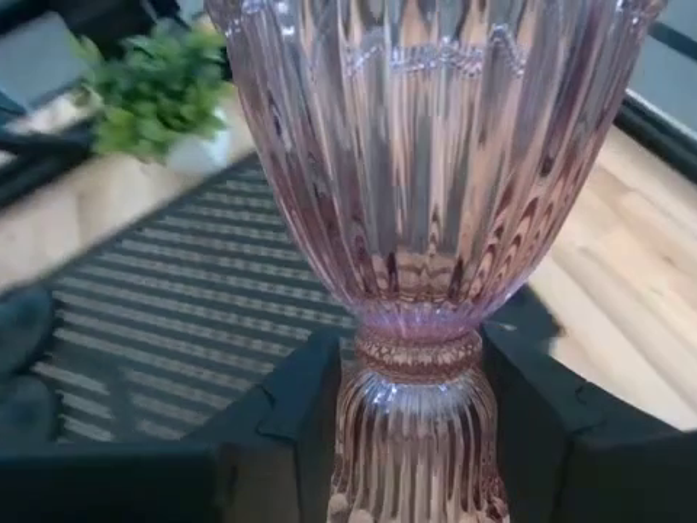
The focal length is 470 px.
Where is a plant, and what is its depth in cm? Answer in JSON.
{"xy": [156, 87], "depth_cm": 43.1}
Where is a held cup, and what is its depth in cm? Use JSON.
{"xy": [417, 175], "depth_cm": 6.7}
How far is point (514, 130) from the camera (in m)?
0.065
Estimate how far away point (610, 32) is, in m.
0.062
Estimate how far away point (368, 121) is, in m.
0.064
